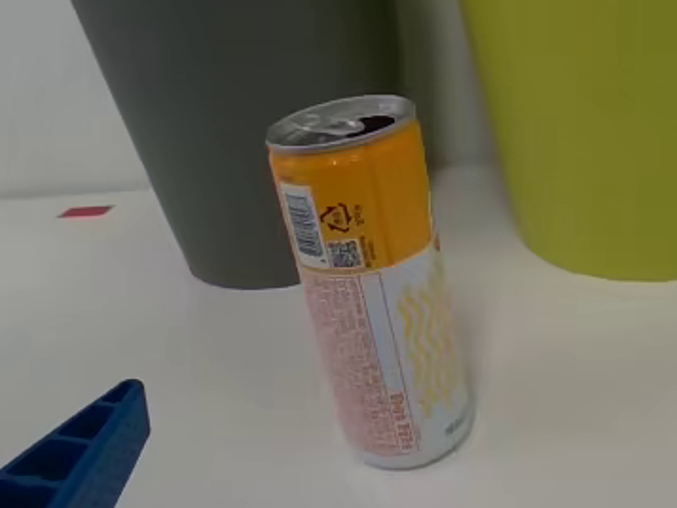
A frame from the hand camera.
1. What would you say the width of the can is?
Roughly 1.9 inches.
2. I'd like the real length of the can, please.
Roughly 5.5 inches.
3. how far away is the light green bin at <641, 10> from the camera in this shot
Roughly 12.2 inches.
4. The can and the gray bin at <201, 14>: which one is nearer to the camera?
The can.
